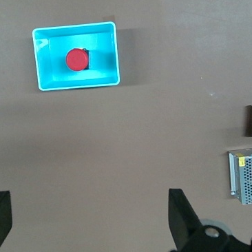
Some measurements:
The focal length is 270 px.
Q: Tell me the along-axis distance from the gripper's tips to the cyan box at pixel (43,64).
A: 34.3 centimetres
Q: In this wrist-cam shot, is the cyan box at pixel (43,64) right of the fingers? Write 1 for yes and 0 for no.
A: 0
